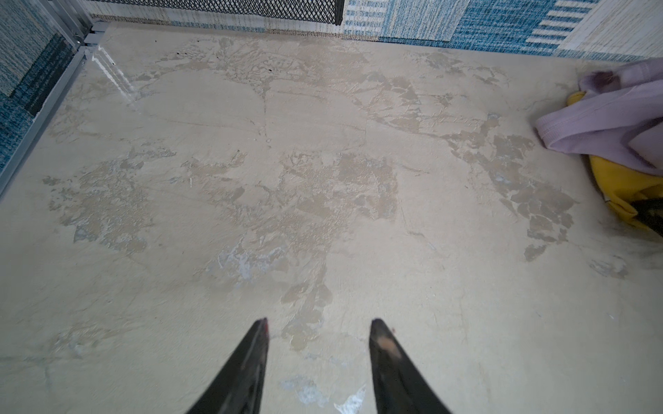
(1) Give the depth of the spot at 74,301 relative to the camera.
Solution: 8.3 in
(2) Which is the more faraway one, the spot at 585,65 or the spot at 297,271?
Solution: the spot at 585,65
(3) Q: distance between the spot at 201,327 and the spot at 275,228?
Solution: 4.2 in
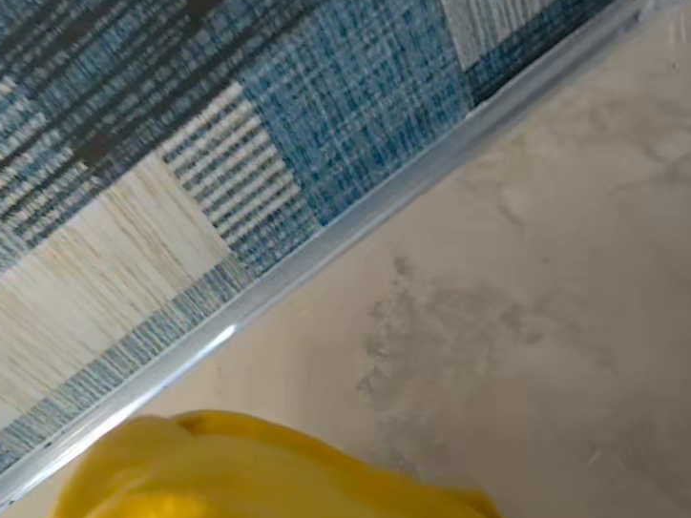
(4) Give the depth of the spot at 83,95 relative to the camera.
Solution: 15.0 in
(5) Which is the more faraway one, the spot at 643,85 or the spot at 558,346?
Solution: the spot at 643,85
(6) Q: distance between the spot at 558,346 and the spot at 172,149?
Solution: 10.2 in
